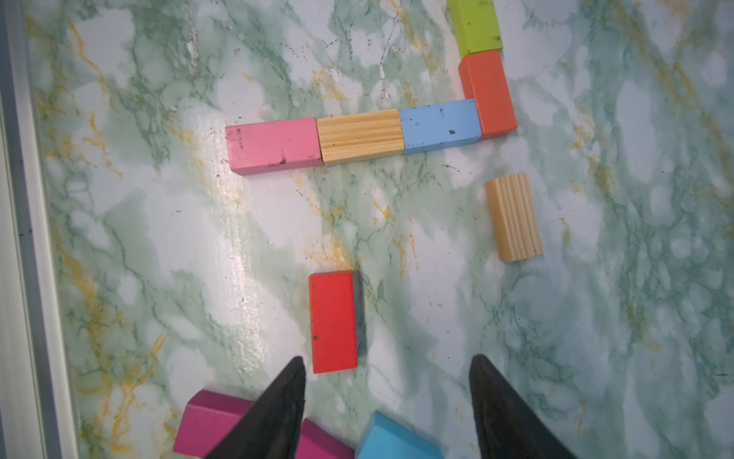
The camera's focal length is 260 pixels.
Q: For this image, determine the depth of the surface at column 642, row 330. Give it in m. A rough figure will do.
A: 0.23m
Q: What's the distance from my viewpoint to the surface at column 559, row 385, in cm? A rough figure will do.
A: 21cm
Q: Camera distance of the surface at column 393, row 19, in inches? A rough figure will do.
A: 8in
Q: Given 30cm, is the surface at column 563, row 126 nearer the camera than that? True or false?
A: true
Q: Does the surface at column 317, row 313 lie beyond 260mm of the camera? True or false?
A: false
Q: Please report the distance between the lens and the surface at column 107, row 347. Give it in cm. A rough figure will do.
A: 17cm
